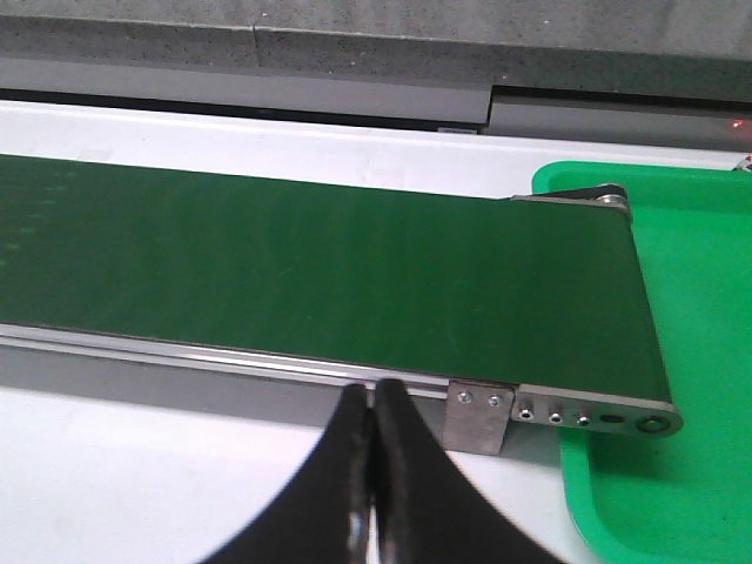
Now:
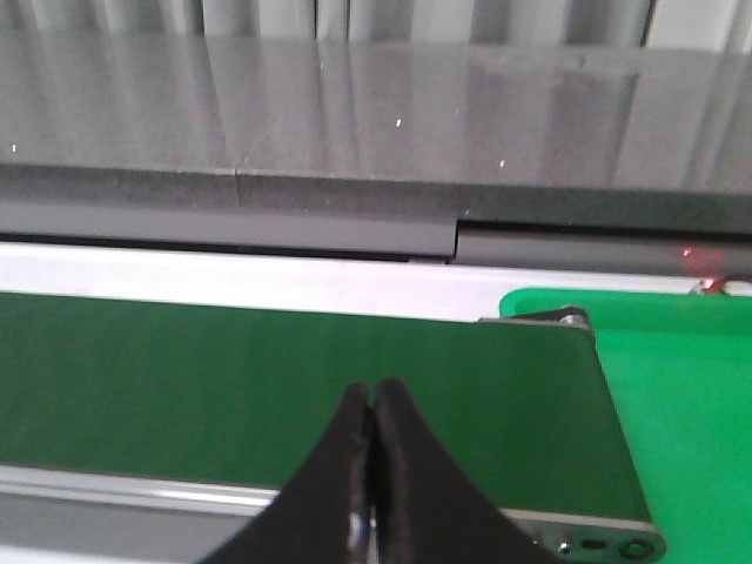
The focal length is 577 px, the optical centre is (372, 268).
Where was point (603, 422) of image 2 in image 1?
[631, 304]
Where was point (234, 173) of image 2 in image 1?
[252, 29]
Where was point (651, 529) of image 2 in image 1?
[670, 408]
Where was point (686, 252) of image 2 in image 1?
[736, 124]
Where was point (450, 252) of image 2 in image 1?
[483, 120]
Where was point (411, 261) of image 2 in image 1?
[441, 130]
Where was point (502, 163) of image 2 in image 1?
[545, 22]
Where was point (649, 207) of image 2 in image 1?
[704, 74]
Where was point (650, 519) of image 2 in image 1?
[669, 398]
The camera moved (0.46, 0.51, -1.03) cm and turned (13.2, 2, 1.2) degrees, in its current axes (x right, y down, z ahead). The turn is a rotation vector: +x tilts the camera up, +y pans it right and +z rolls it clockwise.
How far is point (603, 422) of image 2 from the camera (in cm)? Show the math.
Same point in image 1: (631, 304)
Lens distortion: small
With the camera's turn undone = (631, 304) rotated by (-13.2, -2, -1.2) degrees = (619, 435)
Shift in x = 619 - 603 = 16 px
Pixels from centre = 619 - 372 = 247 px
Depth = (focal length * move right - pixels from centre * move ahead) / shift = (577 * 0.46 - 247 * (-1.03)) / 16 = (265.42 - (-254.41)) / 16 = 519.83 / 16 = 32.5 cm
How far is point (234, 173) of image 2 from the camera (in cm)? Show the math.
Same point in image 1: (252, 29)
Lens distortion: small
With the camera's turn undone = (252, 29) rotated by (-13.2, -2, -1.2) degrees = (236, 175)
Shift in x = 236 - 234 = 2 px, too small to triangulate
Estimated depth: about 55.7 cm
